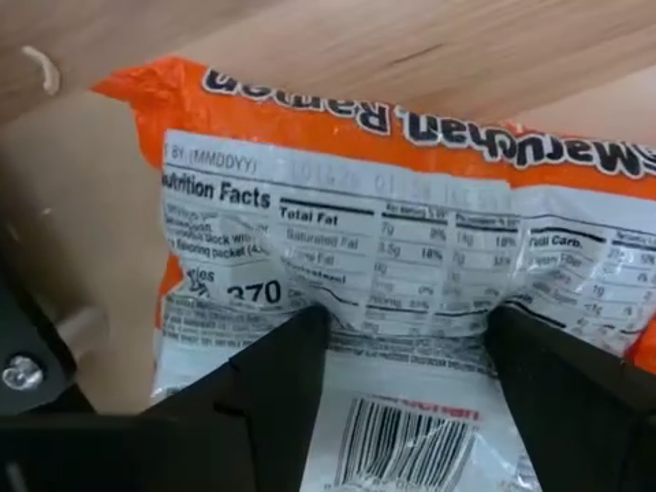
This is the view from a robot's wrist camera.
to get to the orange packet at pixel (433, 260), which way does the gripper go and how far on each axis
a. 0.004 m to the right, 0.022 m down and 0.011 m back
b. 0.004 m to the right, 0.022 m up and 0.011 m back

b.

